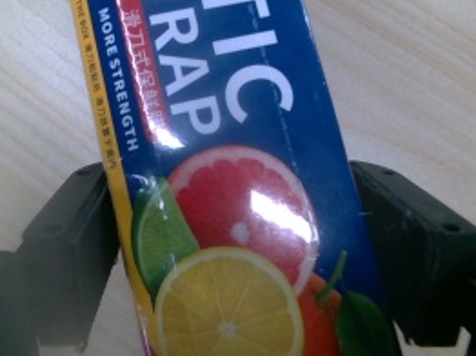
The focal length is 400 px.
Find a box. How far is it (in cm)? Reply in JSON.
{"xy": [231, 184], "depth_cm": 7.7}
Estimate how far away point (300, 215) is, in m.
0.076
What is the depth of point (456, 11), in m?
0.130
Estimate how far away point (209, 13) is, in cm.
7.9
